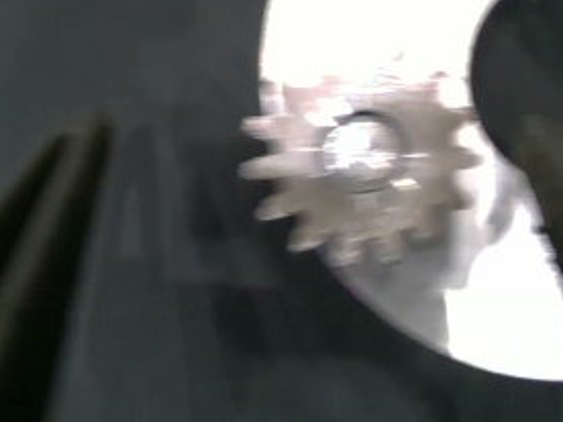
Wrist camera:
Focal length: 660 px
Operator: Along the viewing direction, how far away is the spot at [557, 58]? Use a full sentence.
Robot: Measured from the camera, the spot at [557, 58] is 15.2 cm away.
Operator: Estimate the camera's range to the spot at [529, 353]. Use a full sentence.
Robot: The image puts the spot at [529, 353] at a depth of 14.9 cm.
Operator: Is it the spot at [76, 160] or the spot at [349, 292] that's farther from the camera? Use a full sentence.
Robot: Checking the spot at [76, 160] against the spot at [349, 292], the farther from the camera turns out to be the spot at [349, 292].
Operator: Please tell me the depth of the spot at [510, 147] as seen from the camera. Use a full sentence.
Robot: The z-distance from the camera to the spot at [510, 147] is 15.1 cm.
Operator: So which is further, the spot at [7, 202] or the spot at [227, 388]? Use a full sentence.
Robot: Comparing the spot at [227, 388] and the spot at [7, 202], the more distant object is the spot at [227, 388].
